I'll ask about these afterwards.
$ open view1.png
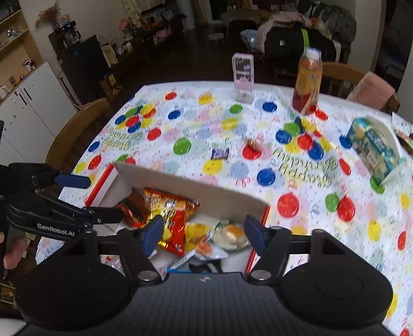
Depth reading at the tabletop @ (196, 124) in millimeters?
507 mm
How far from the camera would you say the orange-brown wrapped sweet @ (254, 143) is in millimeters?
419 mm
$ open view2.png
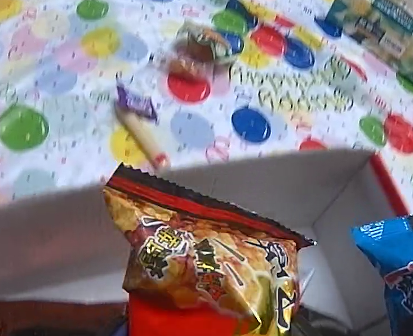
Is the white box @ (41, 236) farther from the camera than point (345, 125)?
no
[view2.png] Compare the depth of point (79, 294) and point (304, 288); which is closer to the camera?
point (79, 294)
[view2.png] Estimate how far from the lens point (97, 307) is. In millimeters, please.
245 mm
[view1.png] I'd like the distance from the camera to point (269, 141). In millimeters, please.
435 mm
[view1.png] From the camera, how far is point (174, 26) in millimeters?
3216 mm
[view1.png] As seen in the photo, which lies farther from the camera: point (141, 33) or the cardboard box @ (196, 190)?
point (141, 33)
